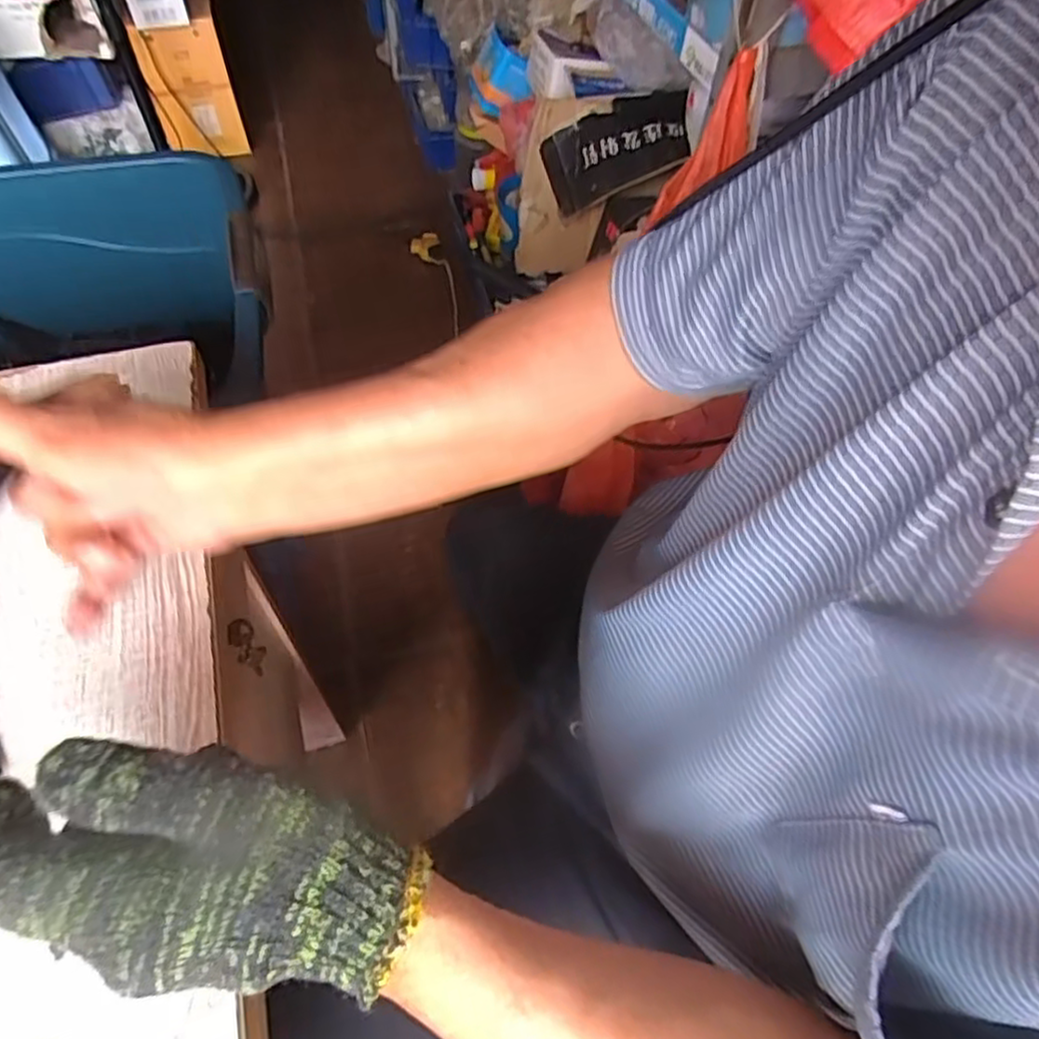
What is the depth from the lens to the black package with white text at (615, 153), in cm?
83.1
